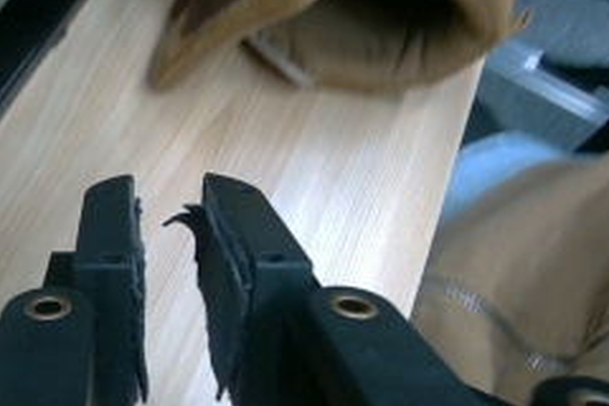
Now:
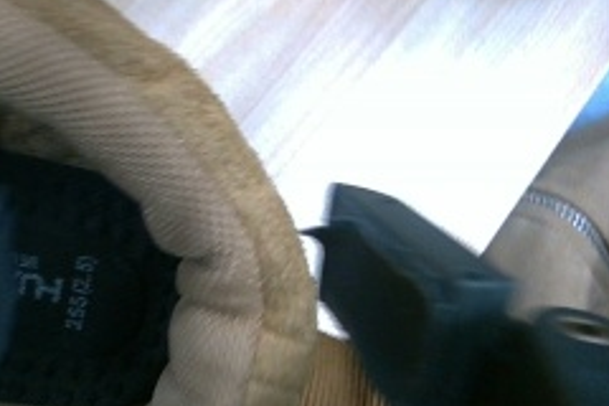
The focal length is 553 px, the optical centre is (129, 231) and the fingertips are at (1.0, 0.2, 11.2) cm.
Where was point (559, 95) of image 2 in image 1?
[417, 213]
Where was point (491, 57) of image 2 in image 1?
[353, 196]
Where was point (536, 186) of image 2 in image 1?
[429, 274]
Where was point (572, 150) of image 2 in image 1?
[450, 238]
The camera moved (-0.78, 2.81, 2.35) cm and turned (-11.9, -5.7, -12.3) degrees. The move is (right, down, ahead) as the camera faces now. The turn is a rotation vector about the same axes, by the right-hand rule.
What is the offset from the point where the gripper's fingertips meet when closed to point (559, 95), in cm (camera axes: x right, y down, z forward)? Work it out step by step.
In image 1: (417, 213)
Lens distortion: small
Corrected for the turn = (417, 213) rotated by (11.9, 5.7, 12.3) degrees = (506, 166)
Disparity in y = 166 - 95 = 71 px
Pixels from centre = 166 - 231 = -65 px
Depth = (focal length * move down - pixels from centre * move ahead) / disparity = (553 * 2.81 - (-65) * 2.35) / 71 = (1553.93 - (-152.75)) / 71 = 1706.68 / 71 = 24.0 cm
Right of the camera ≈ 18.9 cm
Down from the camera ≈ -6.0 cm
From the fingertips = (right, down, depth) - fingertips = (18.9, -6.0, 24.0) - (1.0, 0.2, 11.2) = (17.9, -6.2, 12.8) cm
Between the fingers? no
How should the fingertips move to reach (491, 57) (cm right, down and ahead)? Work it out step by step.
In image 1: (353, 196)
Lens distortion: small
Corrected for the turn = (353, 196) rotated by (11.9, 5.7, 12.3) degrees = (442, 133)
Disparity in y = 133 - 57 = 76 px
Pixels from centre = 133 - 231 = -98 px
Depth = (focal length * move down - pixels from centre * move ahead) / disparity = (553 * 2.81 - (-98) * 2.35) / 76 = (1553.93 - (-230.3)) / 76 = 1784.23 / 76 = 23.5 cm
Right of the camera ≈ 15.6 cm
Down from the camera ≈ -7.5 cm
From the fingertips = (right, down, depth) - fingertips = (15.6, -7.5, 23.5) - (1.0, 0.2, 11.2) = (14.6, -7.7, 12.3) cm
Between the fingers? no
